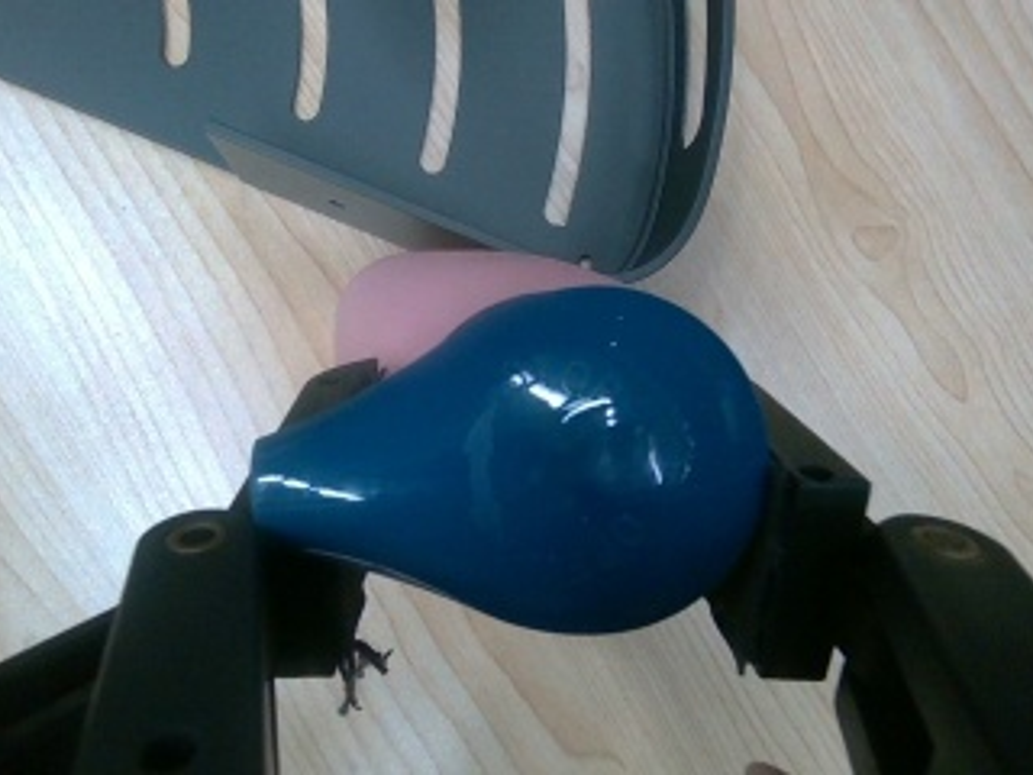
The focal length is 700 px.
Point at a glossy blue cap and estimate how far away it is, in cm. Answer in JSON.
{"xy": [534, 476], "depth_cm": 7.4}
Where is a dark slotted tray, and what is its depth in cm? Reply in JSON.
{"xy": [72, 50], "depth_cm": 20.4}
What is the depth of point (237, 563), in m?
0.07
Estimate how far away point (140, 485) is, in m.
0.20
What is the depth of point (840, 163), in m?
0.22
